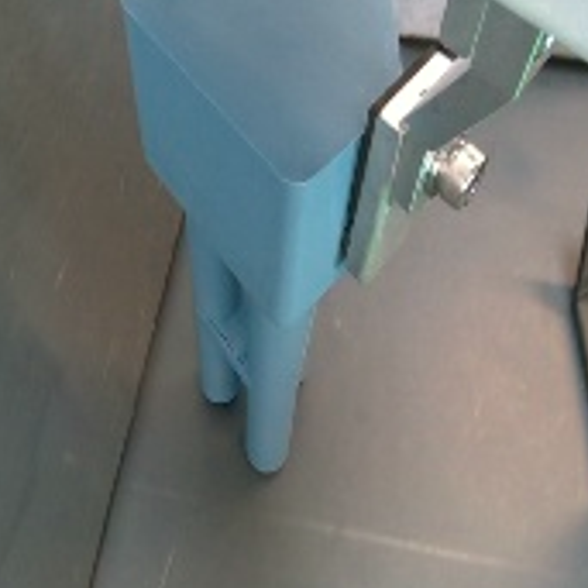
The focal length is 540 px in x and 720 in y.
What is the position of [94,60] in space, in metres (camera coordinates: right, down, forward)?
(-0.098, -0.087, 0.253)

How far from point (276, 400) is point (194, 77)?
0.338 ft

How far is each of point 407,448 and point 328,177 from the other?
15.0cm

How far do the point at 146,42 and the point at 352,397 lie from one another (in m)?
0.163

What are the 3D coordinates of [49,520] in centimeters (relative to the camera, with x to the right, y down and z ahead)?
(-9.1, 6.3, 19.4)

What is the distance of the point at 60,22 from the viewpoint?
24.0 cm

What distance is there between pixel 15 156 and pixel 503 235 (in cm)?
25.0

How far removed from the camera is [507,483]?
24.6 centimetres

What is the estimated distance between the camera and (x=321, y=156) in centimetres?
12.2

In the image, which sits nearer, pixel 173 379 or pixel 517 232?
pixel 173 379

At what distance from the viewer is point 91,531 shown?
20.8 centimetres

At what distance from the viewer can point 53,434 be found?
202 millimetres

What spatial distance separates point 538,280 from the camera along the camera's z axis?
0.296m

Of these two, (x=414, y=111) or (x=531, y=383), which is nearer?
(x=414, y=111)

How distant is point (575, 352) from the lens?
0.278m

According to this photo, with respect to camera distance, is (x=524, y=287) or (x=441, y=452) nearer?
(x=441, y=452)

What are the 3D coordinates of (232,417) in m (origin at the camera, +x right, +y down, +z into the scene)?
(-0.029, 0.042, 0.246)

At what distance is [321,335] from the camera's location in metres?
0.269

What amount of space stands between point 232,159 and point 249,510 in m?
0.137

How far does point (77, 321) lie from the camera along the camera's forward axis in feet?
0.719

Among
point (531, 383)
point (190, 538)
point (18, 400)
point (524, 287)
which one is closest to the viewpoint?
point (18, 400)

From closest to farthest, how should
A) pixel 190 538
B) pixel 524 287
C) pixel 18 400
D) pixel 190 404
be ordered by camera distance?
pixel 18 400, pixel 190 538, pixel 190 404, pixel 524 287

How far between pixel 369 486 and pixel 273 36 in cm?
15.6
